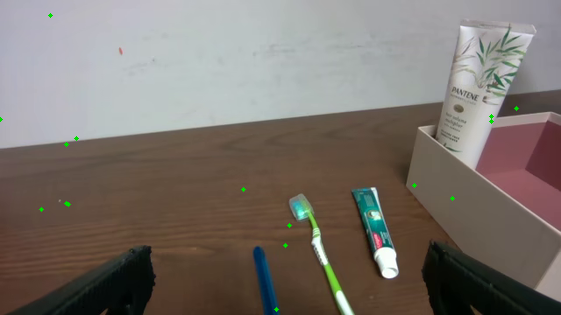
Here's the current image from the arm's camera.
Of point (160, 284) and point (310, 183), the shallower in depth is point (160, 284).
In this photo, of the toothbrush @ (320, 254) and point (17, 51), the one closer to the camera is the toothbrush @ (320, 254).
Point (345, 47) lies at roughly fifty-eight centimetres from the camera.
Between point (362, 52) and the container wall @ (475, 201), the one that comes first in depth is the container wall @ (475, 201).
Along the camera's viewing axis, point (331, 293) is twenty-seven centimetres out.
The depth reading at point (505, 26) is twenty-five centimetres.
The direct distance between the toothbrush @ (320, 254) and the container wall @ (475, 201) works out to sixteen centimetres.
